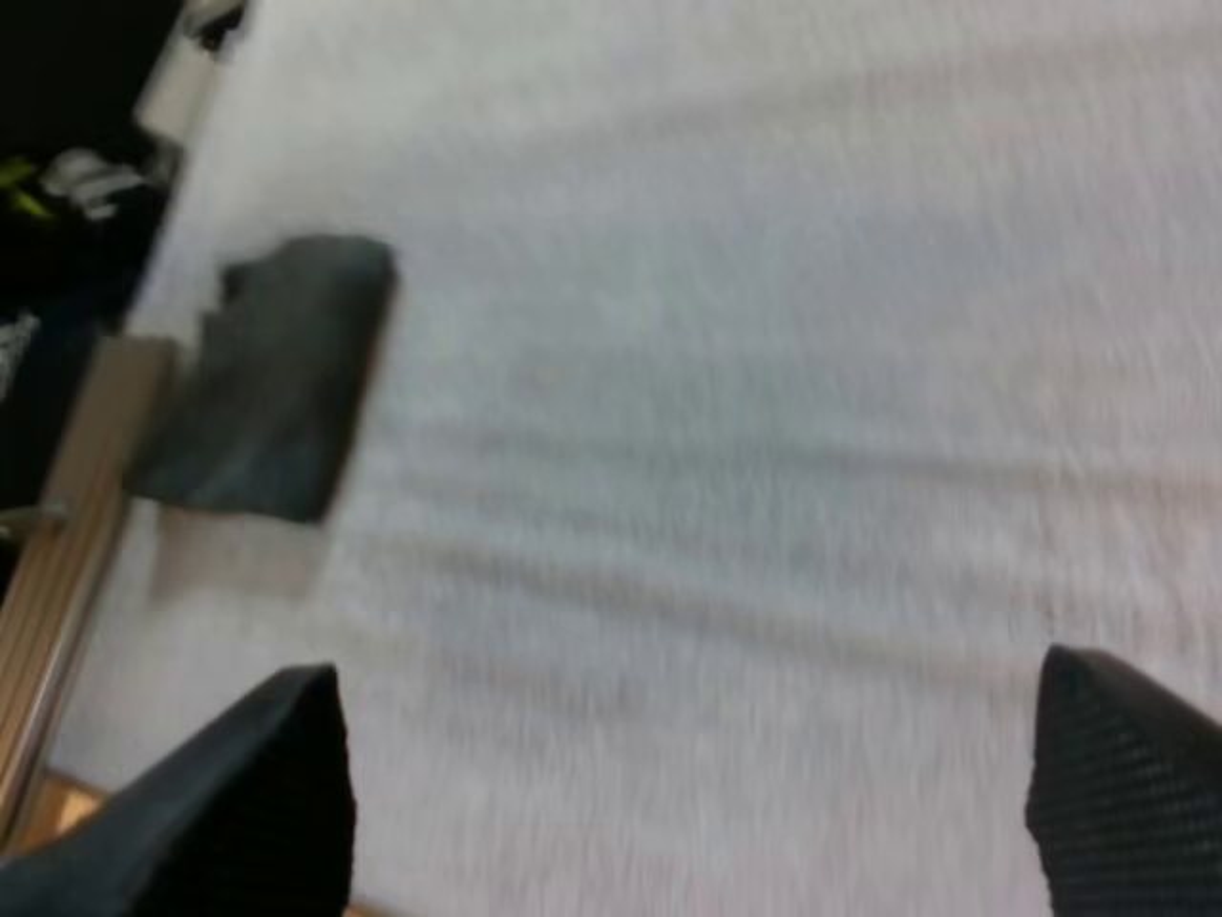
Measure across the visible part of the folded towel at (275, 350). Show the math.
True size ~ 16.9 cm
Edges: (222, 512), (313, 236)
Size in pixels = sqrt((313 - 222)**2 + (512 - 236)**2) = 291 px
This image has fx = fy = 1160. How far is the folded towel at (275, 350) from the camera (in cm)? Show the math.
Depth = focal length * true size / size in pixels = 1160 * 16.9 / 291 = 67.4 cm
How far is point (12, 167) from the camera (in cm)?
100.7
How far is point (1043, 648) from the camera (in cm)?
37.6
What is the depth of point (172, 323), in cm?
74.6
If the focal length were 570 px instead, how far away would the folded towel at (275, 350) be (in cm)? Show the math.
Depth = focal length * true size / size in pixels = 570 * 16.9 / 291 = 33.1 cm
